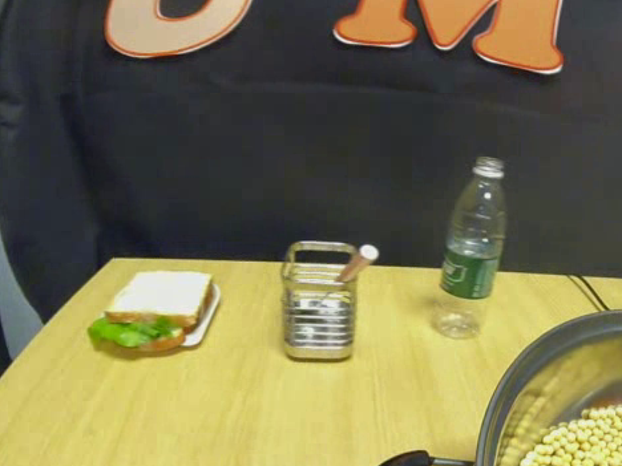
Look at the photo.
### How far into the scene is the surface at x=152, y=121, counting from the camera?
The surface at x=152, y=121 sits about 27.5 in away.

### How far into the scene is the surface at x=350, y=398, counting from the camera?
The surface at x=350, y=398 sits about 14.7 in away.

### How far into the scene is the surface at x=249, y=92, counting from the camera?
The surface at x=249, y=92 sits about 26.4 in away.

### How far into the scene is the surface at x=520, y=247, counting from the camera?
The surface at x=520, y=247 sits about 28.0 in away.

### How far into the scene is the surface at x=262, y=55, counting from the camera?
The surface at x=262, y=55 sits about 25.3 in away.

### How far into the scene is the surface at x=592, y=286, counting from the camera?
The surface at x=592, y=286 sits about 23.8 in away.

